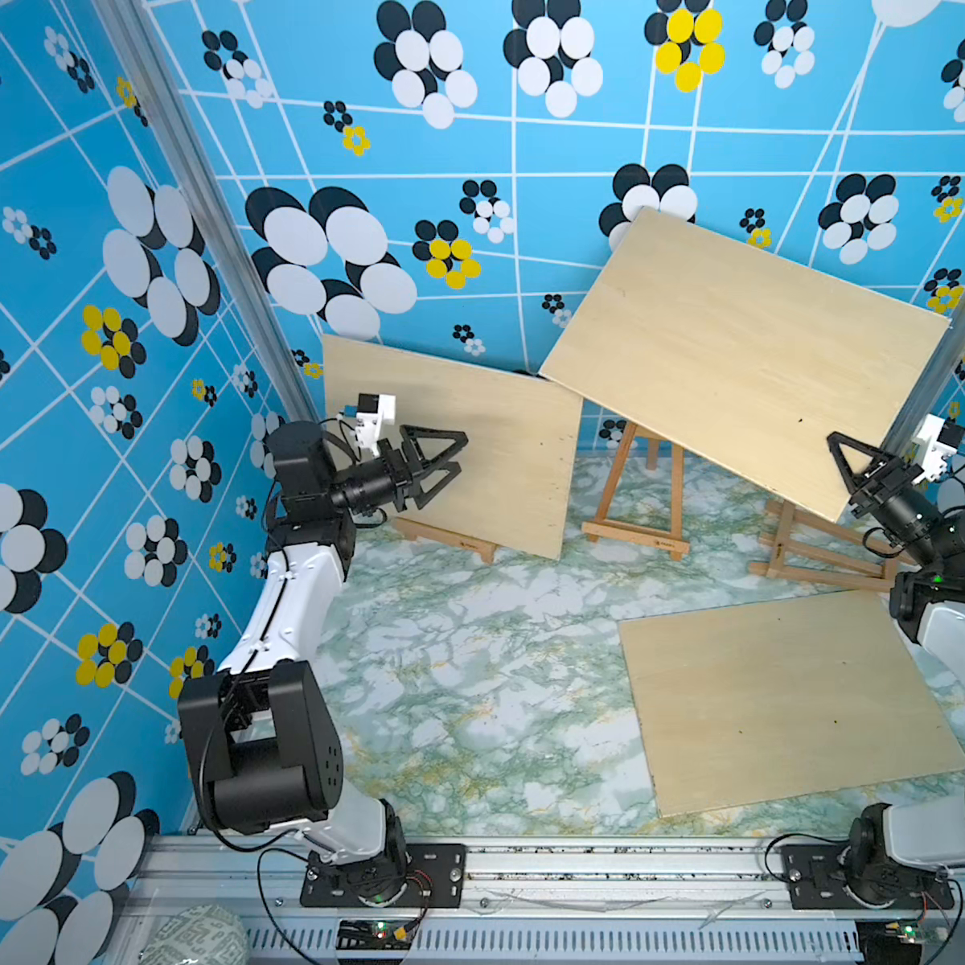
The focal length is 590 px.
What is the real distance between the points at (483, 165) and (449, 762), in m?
0.87
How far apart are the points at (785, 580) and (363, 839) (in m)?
0.76
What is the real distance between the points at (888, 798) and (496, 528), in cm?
69.2
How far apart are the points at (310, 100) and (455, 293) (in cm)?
31.5
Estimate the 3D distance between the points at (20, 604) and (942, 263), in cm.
130.2
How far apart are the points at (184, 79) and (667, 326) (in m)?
0.70
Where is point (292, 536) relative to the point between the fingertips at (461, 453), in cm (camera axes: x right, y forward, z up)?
-15.1, -14.6, -10.1
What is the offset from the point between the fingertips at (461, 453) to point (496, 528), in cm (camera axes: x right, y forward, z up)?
1.9, 22.3, -10.6
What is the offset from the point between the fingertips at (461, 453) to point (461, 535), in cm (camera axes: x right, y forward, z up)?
-4.5, 25.3, -12.0
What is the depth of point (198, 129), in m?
0.81
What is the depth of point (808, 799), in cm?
81.1
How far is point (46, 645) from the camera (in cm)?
62.7
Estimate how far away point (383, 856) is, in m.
0.64
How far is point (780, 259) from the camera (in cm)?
79.9
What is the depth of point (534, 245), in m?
0.94
